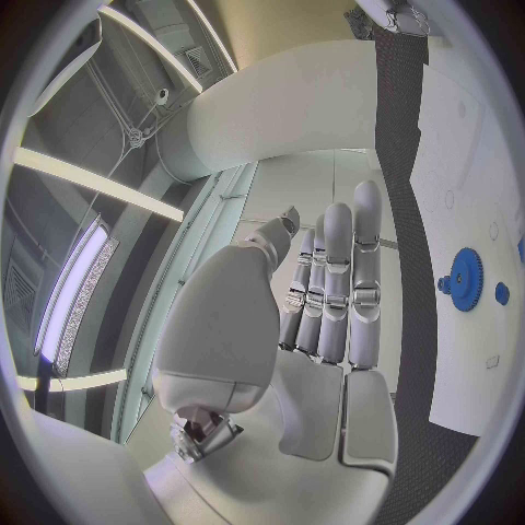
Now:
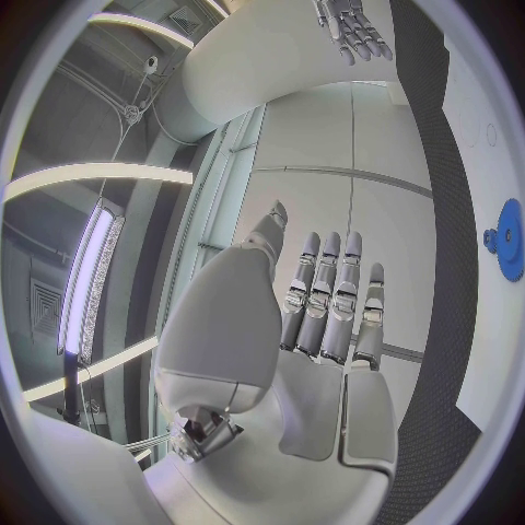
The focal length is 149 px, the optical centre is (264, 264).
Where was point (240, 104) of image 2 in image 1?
[235, 156]
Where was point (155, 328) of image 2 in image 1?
[125, 360]
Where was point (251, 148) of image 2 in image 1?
[240, 198]
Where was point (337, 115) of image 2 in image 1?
[320, 177]
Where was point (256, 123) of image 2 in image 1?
[247, 175]
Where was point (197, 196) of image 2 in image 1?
[184, 233]
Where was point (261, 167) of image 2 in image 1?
[249, 218]
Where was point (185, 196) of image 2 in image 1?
[172, 231]
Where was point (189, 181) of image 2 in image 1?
[179, 217]
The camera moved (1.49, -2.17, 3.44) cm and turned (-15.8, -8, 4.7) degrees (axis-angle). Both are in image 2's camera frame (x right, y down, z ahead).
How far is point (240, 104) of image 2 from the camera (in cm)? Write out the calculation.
Same point in image 1: (235, 156)
Lens distortion: too large to triangulate
Depth ≈ 107.2 cm
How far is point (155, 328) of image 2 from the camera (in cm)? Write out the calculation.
Same point in image 1: (125, 360)
Lens distortion: too large to triangulate
Depth ≈ 152.6 cm
